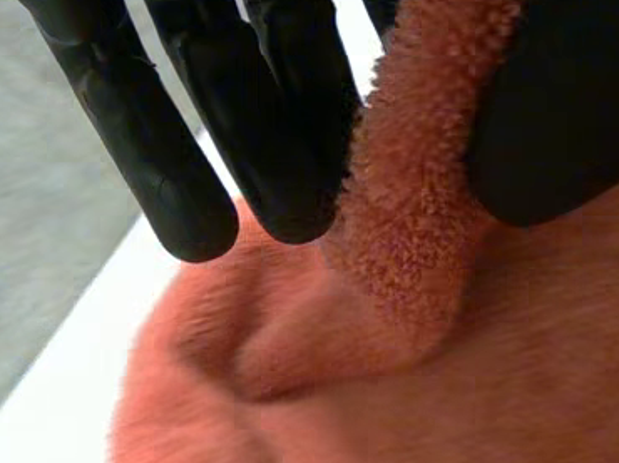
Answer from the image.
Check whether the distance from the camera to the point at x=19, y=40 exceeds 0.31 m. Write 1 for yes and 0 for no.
1

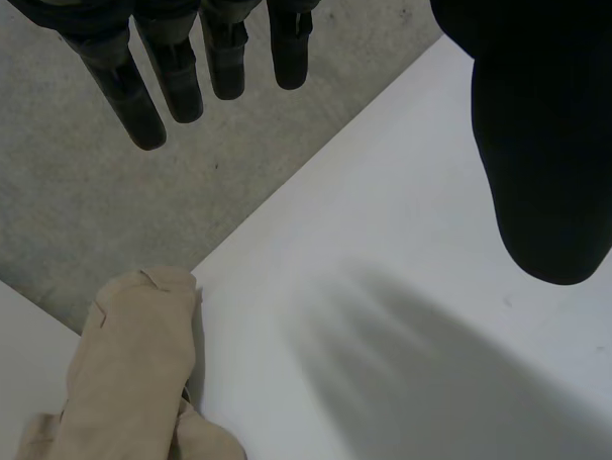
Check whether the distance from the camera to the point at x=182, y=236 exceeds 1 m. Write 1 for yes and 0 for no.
0

